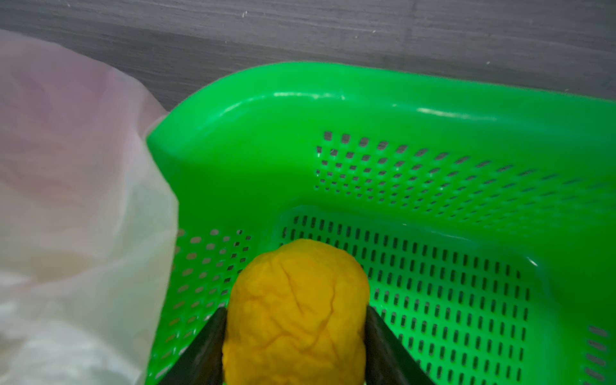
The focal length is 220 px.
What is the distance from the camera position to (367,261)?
152 millimetres

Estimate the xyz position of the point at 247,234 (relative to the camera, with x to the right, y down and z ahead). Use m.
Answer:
(-0.031, 0.025, 0.143)

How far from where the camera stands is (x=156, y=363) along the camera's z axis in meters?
0.097

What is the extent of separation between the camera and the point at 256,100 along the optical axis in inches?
3.04

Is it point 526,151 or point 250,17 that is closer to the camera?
point 526,151

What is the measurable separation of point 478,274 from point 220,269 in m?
0.168

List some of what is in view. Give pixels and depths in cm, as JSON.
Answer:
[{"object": "small wrinkled yellow fruit", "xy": [297, 293], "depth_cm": 7.9}, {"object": "green basket", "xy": [333, 99], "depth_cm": 7.4}]

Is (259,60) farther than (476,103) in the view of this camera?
Yes

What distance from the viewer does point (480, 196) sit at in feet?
0.334

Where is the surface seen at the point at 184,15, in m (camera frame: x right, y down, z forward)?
(-0.100, -0.154, 0.197)

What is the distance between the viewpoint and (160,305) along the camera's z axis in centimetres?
6.7

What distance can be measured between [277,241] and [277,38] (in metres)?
0.159

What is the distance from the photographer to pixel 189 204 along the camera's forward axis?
0.092 m

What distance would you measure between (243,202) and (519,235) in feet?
0.534

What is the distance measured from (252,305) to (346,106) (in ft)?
0.246

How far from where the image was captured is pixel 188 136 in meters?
0.080

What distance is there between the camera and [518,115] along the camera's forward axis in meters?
0.065

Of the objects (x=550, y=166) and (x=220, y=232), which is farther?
(x=220, y=232)
